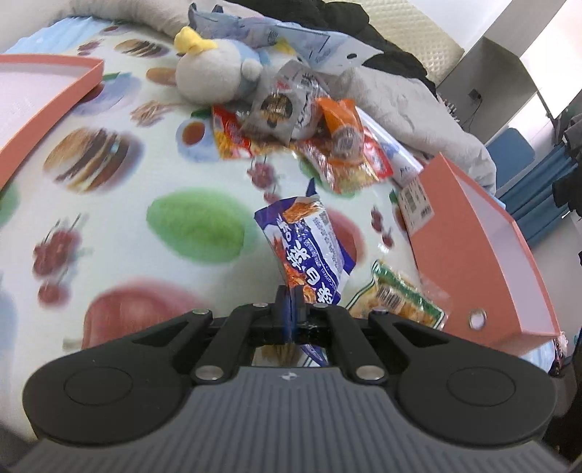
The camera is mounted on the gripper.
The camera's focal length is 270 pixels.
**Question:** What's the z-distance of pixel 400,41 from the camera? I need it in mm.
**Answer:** 1480

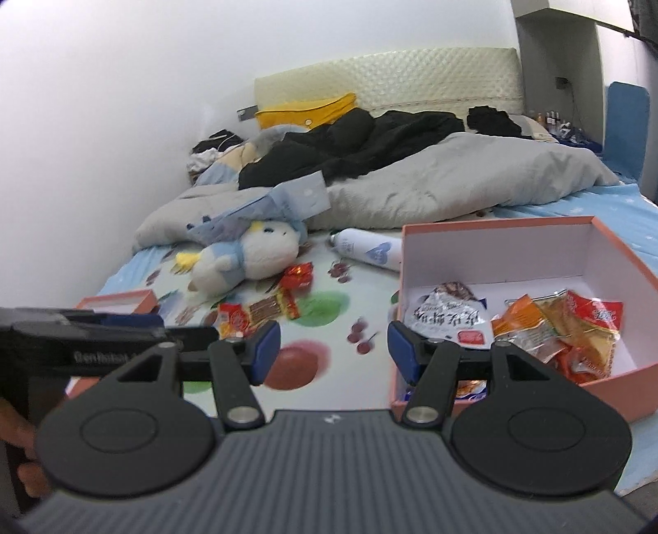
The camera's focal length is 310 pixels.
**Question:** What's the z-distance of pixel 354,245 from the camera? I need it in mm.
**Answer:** 581

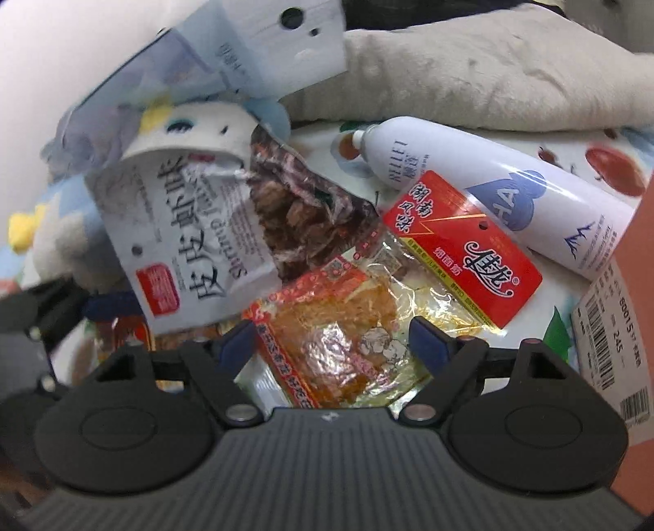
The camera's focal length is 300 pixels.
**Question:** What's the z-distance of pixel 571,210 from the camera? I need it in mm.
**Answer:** 140

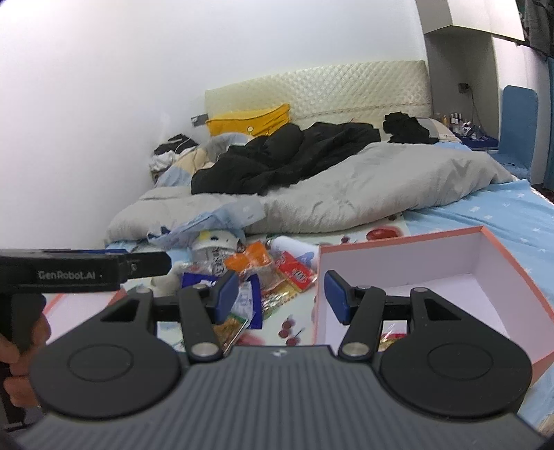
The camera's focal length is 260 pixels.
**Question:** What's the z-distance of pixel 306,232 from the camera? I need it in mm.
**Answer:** 694

